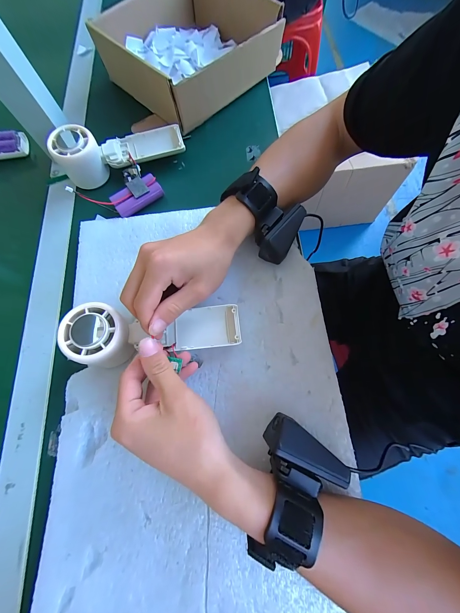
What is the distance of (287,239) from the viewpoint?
0.890 feet

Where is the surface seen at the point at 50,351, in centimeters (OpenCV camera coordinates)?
(-20.6, 5.2, 28.7)

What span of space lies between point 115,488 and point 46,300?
0.721ft

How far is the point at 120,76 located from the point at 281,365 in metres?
0.499

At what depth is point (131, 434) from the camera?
177mm

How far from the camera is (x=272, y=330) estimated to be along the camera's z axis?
0.884ft

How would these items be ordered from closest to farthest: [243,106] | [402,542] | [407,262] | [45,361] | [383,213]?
1. [402,542]
2. [407,262]
3. [45,361]
4. [243,106]
5. [383,213]

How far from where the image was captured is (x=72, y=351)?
0.720 ft

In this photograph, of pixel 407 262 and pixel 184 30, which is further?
pixel 184 30

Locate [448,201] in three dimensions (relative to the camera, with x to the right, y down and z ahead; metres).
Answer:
(0.177, -0.085, 0.202)

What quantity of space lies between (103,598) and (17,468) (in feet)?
0.463

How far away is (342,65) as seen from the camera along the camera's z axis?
1.685m

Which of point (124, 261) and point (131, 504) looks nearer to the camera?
point (131, 504)

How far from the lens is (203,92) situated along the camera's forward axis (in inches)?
13.44

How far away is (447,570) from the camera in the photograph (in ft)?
0.550

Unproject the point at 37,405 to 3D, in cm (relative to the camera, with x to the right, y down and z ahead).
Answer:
(-20.9, 10.7, 27.1)

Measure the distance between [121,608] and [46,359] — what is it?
9.28 inches

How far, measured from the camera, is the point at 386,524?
18.6 centimetres

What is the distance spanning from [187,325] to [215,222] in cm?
10.7

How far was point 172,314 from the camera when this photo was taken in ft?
0.716

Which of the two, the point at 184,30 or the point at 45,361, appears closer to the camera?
the point at 45,361

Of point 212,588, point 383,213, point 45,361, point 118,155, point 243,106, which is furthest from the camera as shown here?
point 383,213

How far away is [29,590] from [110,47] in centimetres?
61.9
